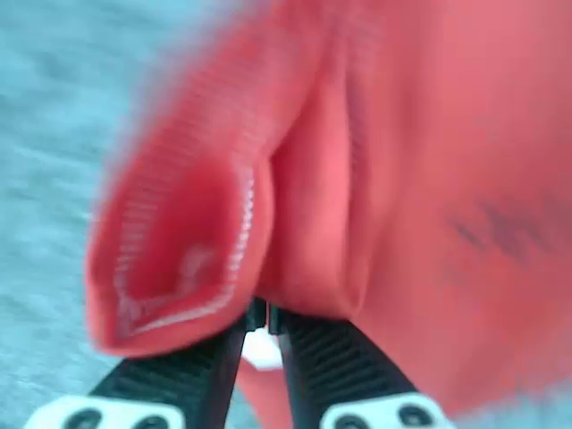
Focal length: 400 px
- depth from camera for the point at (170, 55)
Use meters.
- Approximately 0.119 meters.
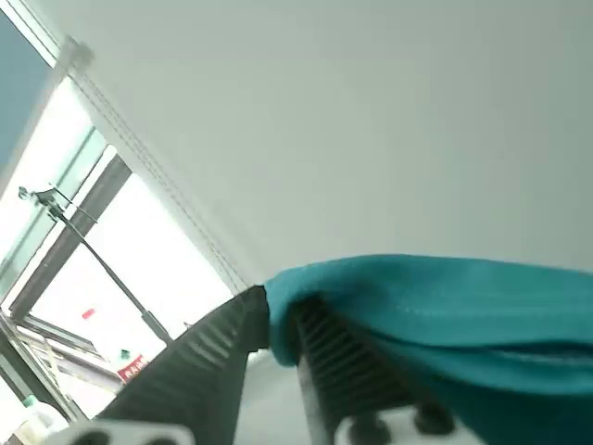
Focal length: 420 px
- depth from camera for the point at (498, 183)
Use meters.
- Approximately 0.462 meters.
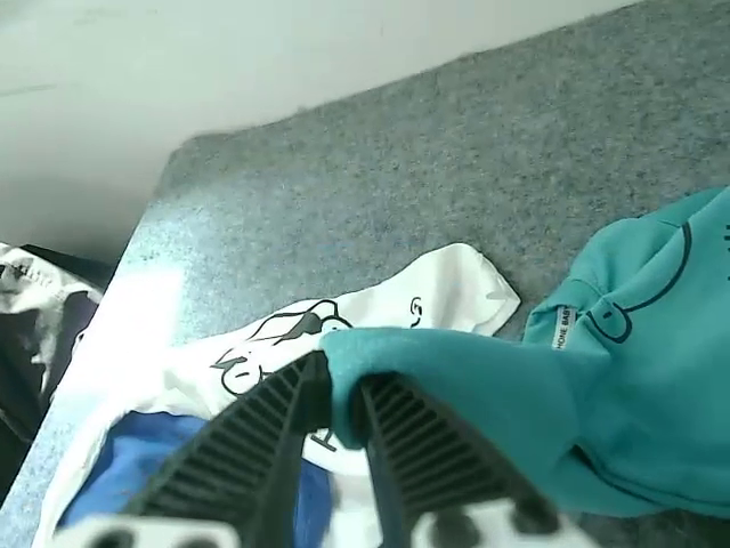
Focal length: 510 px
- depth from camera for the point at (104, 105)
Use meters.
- Approximately 0.600 meters.
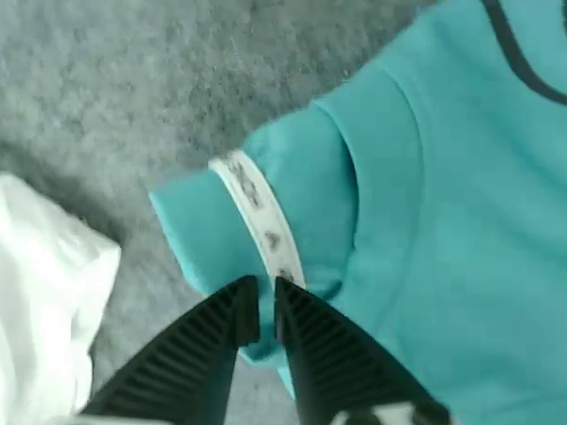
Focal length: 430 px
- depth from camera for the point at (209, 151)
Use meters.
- Approximately 0.143 meters.
